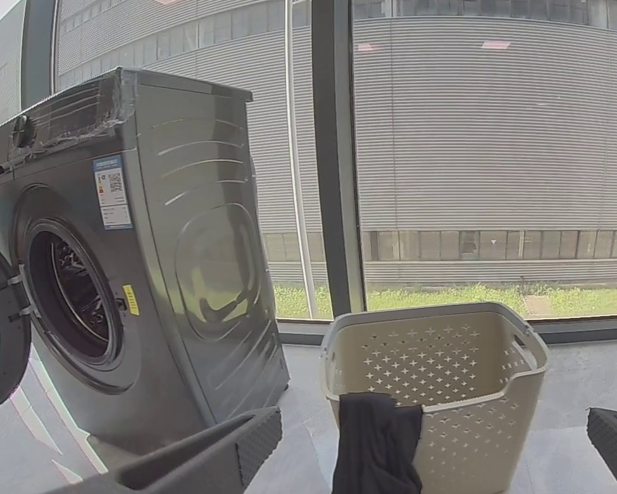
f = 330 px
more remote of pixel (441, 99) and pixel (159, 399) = Pixel (441, 99)
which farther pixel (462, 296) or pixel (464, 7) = Pixel (462, 296)
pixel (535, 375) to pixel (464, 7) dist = 0.98 m
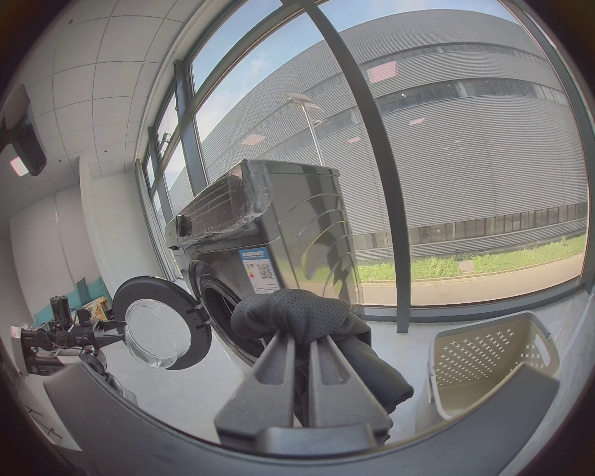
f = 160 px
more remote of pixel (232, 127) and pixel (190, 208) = Pixel (232, 127)
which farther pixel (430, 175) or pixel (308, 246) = Pixel (430, 175)
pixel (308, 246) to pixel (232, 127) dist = 1.27 m
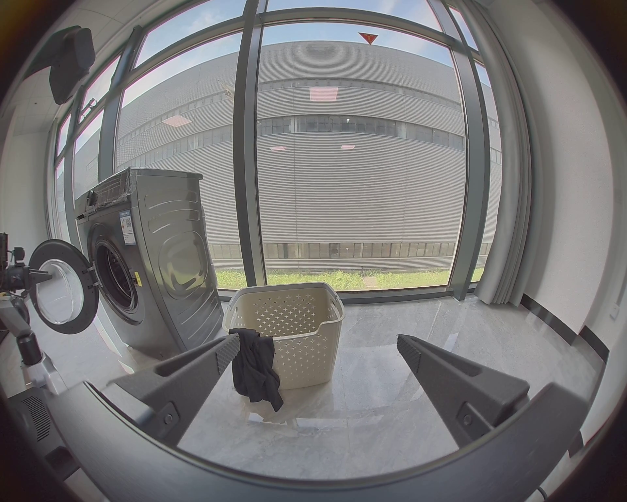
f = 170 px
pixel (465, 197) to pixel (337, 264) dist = 1.05 m
